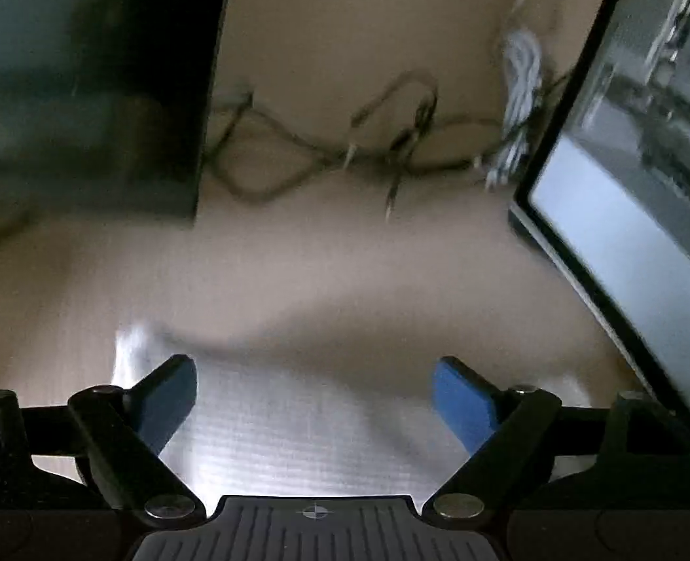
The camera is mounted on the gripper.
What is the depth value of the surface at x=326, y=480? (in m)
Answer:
0.24 meters
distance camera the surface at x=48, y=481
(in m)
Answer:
0.06 meters
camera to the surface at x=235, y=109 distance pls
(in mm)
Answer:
365 millimeters
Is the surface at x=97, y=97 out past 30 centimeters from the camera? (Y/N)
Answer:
N
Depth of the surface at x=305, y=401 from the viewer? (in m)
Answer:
0.28 meters
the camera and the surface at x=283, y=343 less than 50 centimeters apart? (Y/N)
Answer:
Y
